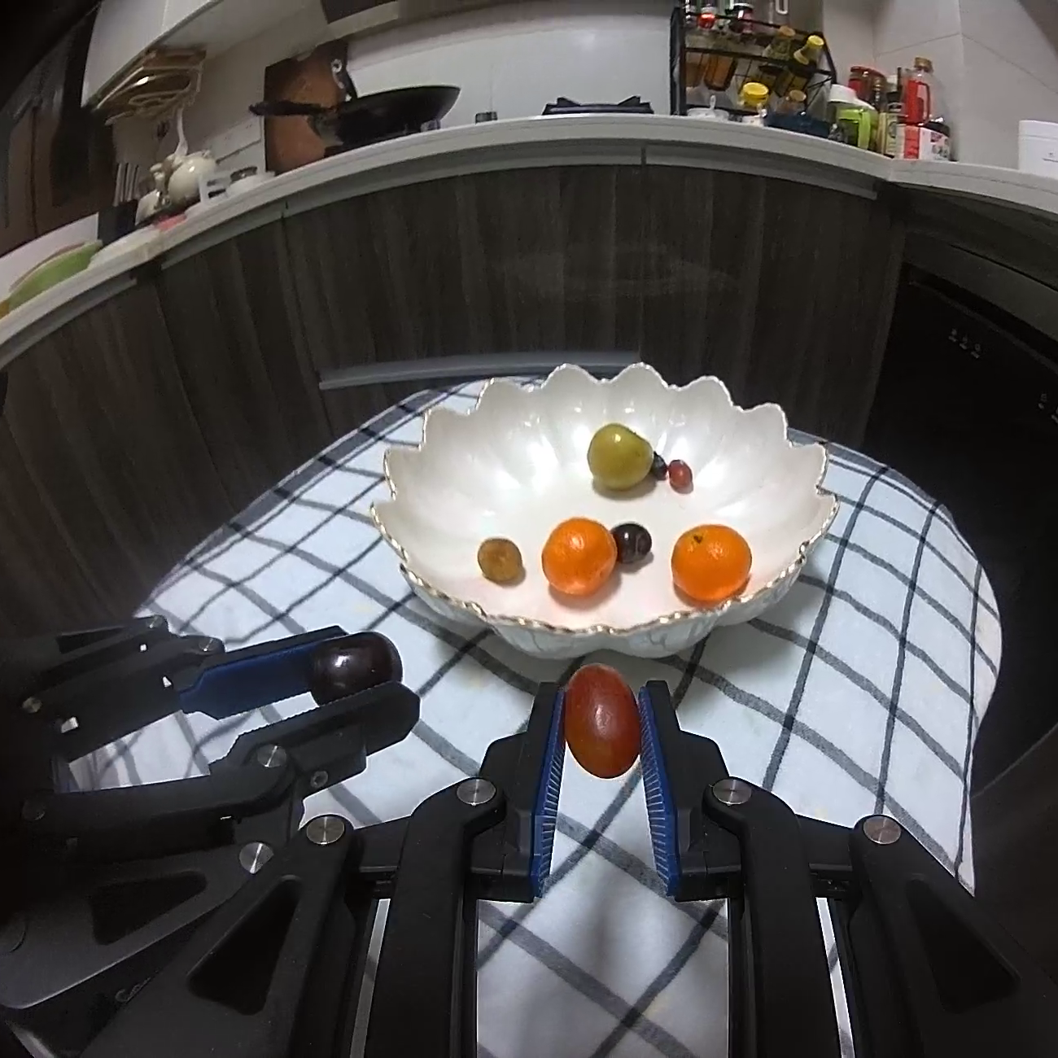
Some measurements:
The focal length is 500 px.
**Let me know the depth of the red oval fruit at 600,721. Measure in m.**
0.111

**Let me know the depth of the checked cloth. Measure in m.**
0.237

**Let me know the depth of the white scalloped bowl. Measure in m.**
0.381

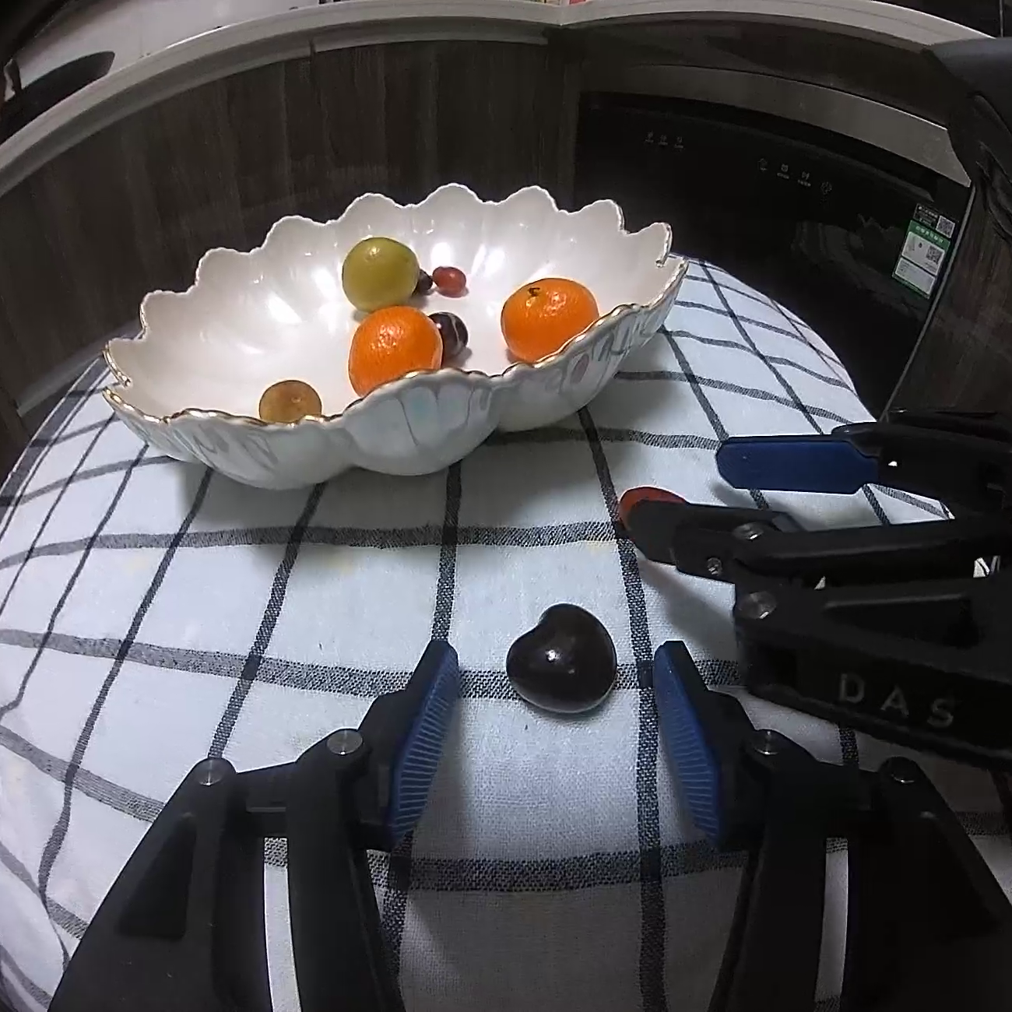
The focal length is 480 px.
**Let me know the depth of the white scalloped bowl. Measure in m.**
0.240

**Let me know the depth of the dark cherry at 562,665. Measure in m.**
0.111

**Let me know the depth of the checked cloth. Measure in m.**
0.127

